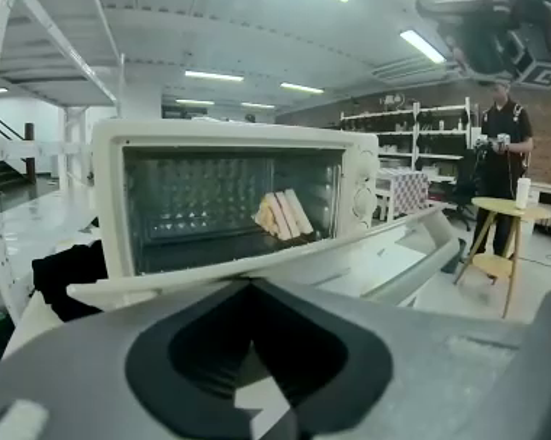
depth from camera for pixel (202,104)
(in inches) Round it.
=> 173
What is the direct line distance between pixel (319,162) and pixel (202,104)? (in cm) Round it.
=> 506
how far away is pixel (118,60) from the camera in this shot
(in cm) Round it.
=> 129
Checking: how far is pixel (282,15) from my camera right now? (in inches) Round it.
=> 84
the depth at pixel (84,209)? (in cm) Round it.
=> 105
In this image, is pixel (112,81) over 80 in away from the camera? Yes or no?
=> Yes.
